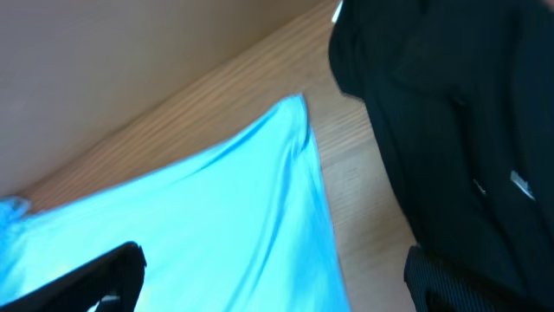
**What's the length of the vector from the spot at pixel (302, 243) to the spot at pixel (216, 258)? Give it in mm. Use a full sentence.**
The actual distance between the spot at pixel (302, 243) and the spot at pixel (216, 258) is close to 99 millimetres.

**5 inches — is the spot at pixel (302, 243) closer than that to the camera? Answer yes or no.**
no

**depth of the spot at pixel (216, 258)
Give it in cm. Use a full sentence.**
The spot at pixel (216, 258) appears at a camera distance of 31.2 centimetres.

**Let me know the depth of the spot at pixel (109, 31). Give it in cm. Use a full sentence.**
From where the picture was taken, the spot at pixel (109, 31) is about 23.5 centimetres away.

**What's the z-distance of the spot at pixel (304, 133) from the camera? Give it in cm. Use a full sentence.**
Seen from the camera, the spot at pixel (304, 133) lies at a depth of 30.0 centimetres.

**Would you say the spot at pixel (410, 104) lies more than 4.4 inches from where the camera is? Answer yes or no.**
yes

